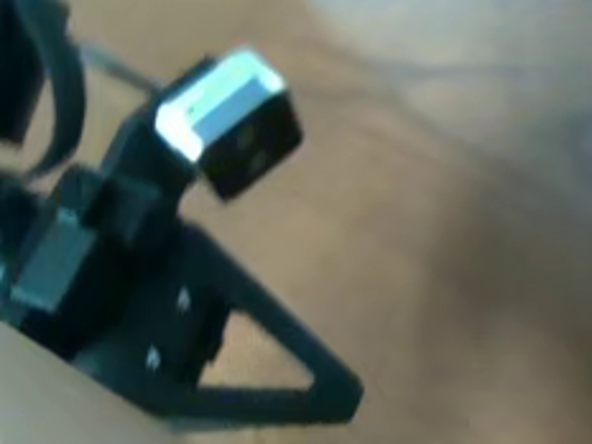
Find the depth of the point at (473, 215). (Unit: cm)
46.3 centimetres

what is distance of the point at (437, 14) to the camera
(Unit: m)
0.623 metres

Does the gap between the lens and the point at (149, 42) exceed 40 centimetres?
Yes

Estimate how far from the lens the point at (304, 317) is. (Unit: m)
0.523 metres

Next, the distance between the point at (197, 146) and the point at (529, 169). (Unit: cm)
22.8 centimetres

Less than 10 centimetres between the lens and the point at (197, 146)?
No

